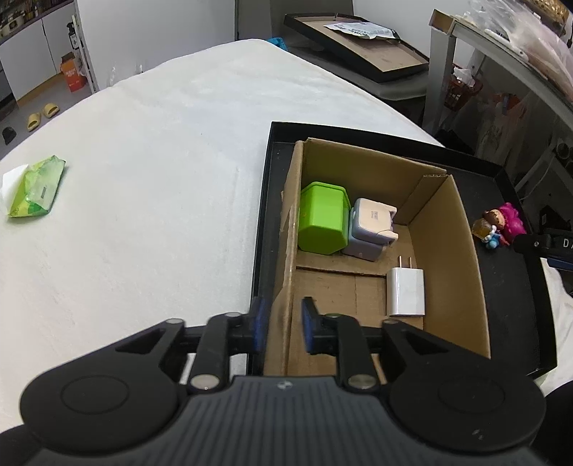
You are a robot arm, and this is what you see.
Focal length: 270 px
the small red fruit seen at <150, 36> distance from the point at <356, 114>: no small red fruit in this image
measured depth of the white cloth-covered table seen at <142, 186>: 30.2 cm
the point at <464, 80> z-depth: 56.7 cm
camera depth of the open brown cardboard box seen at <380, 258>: 26.6 cm
